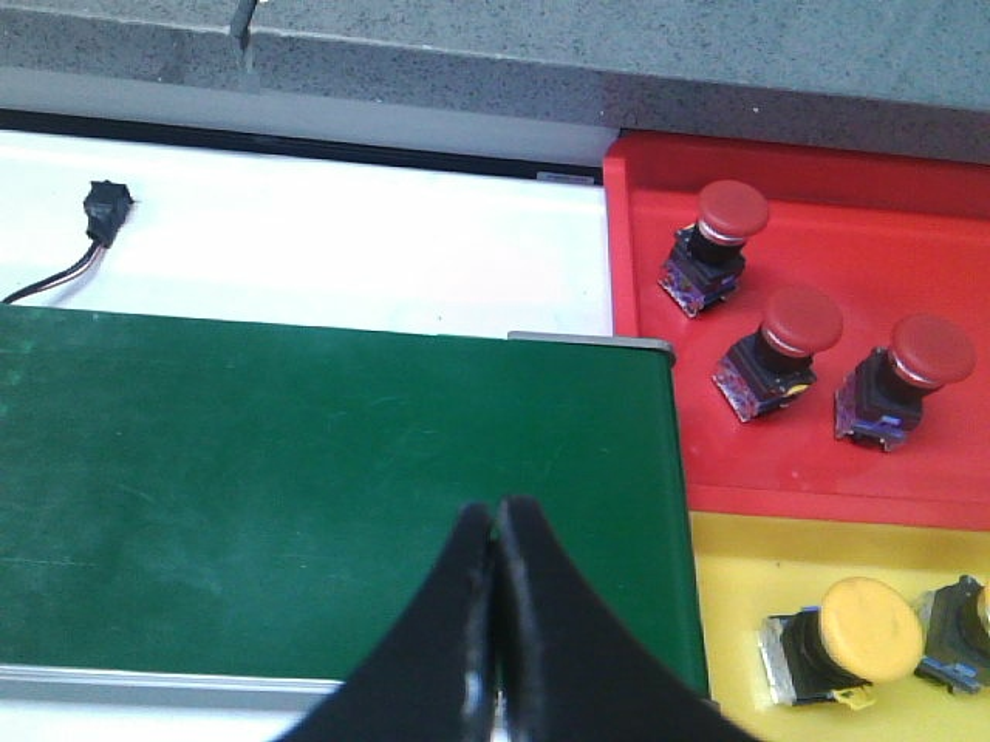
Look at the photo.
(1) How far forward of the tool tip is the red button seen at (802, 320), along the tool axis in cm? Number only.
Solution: 24.4
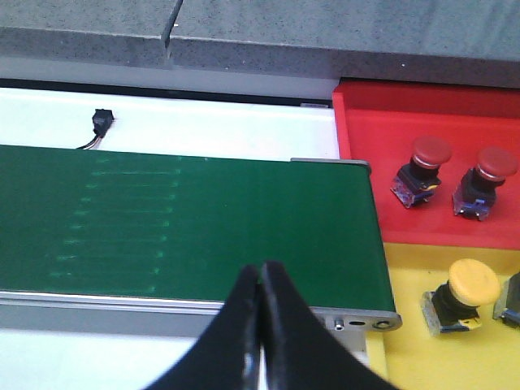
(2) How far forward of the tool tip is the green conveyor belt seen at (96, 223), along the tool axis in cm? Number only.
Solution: 20.5
